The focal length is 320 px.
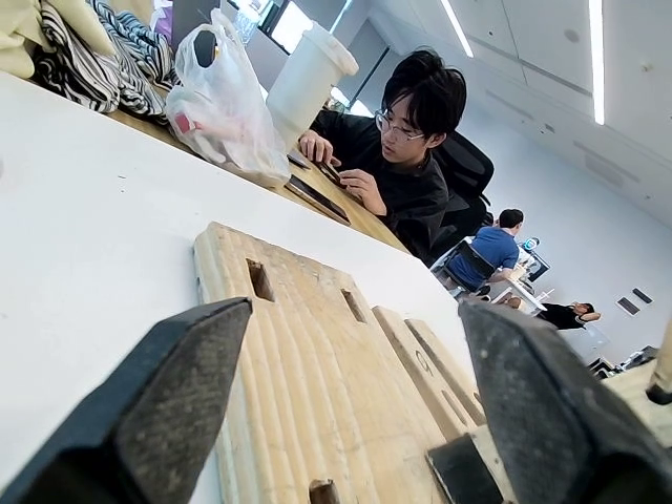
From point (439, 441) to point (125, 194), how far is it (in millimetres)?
263

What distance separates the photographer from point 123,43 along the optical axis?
36.0cm

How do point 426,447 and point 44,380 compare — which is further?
point 426,447

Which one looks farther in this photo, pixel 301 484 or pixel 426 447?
pixel 426 447

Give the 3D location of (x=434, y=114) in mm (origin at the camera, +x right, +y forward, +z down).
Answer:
(233, 833, -421)

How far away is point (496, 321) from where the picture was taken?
7.6cm

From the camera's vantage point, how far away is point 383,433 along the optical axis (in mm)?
172

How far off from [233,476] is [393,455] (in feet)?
0.268

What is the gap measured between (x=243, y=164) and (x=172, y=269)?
25.2cm

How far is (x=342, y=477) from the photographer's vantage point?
13.4 cm

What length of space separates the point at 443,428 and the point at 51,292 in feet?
0.809

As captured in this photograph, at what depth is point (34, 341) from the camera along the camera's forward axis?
0.121 metres

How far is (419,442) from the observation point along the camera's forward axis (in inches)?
7.39

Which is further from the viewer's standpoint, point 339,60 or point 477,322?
point 339,60

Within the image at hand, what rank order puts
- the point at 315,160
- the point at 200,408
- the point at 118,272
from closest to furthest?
the point at 200,408 < the point at 118,272 < the point at 315,160

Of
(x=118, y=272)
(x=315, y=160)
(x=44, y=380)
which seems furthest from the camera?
(x=315, y=160)

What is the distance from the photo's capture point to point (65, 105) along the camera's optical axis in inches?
9.50

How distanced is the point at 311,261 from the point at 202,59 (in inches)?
12.34

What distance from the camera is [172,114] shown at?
368 millimetres

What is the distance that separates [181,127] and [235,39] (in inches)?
5.40

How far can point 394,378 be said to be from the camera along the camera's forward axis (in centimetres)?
22.4

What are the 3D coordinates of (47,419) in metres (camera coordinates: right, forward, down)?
(-0.101, 0.107, 0.049)

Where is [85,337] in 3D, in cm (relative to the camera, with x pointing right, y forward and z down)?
(-11.0, 13.5, 2.6)
